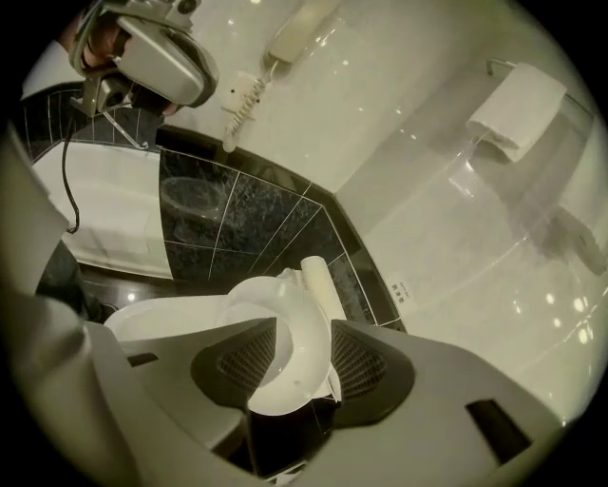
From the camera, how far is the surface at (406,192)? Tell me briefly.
0.314 m, roughly.
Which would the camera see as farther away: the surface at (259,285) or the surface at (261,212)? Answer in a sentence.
The surface at (261,212), it's more distant.
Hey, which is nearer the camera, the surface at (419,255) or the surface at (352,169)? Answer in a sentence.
That would be the surface at (419,255).
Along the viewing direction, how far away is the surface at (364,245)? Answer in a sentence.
It's about 0.399 m away.
